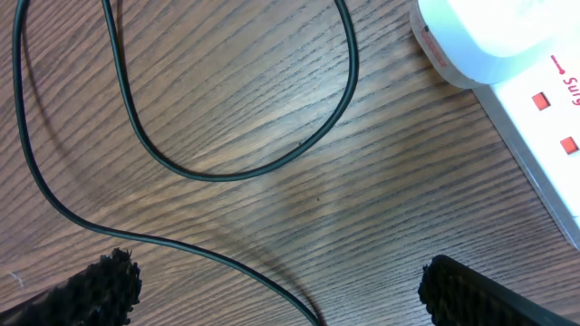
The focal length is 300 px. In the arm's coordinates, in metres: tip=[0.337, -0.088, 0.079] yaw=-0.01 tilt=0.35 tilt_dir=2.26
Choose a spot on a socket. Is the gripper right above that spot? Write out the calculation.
Socket: pixel (535, 108)
Spot straight below the gripper: (320, 196)
Gap right in the image ~ 0.093 m
Gap up in the image ~ 0.054 m
Image right, in the arm's axes = (cos(yaw), sin(yaw)) = (cos(-0.01), sin(-0.01)) = (1.000, -0.010)
Image up, in the arm's axes = (-sin(yaw), cos(yaw)) = (0.010, 1.000)
Move = gap right * image right + gap up * image up = 0.093 * (1.000, -0.010) + 0.054 * (0.010, 1.000) = (0.094, 0.053) m
Goal = tip + move = (0.337, -0.088) + (0.094, 0.053) = (0.431, -0.035) m
Length of the move = sqrt(0.094**2 + 0.053**2) = 0.108 m
Lined up (within 0.02 m)? 0.108 >= 0.02, so no
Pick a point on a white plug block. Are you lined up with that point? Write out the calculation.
White plug block: pixel (476, 36)
Spot straight below the gripper: (320, 196)
Gap right in the image ~ 0.057 m
Gap up in the image ~ 0.077 m
Image right, in the arm's axes = (cos(yaw), sin(yaw)) = (cos(-0.01), sin(-0.01)) = (1.000, -0.010)
Image up, in the arm's axes = (-sin(yaw), cos(yaw)) = (0.010, 1.000)
Move = gap right * image right + gap up * image up = 0.057 * (1.000, -0.010) + 0.077 * (0.010, 1.000) = (0.058, 0.076) m
Goal = tip + move = (0.337, -0.088) + (0.058, 0.076) = (0.395, -0.012) m
Length of the move = sqrt(0.058**2 + 0.076**2) = 0.096 m
Lined up (within 0.02 m)? 0.096 >= 0.02, so no
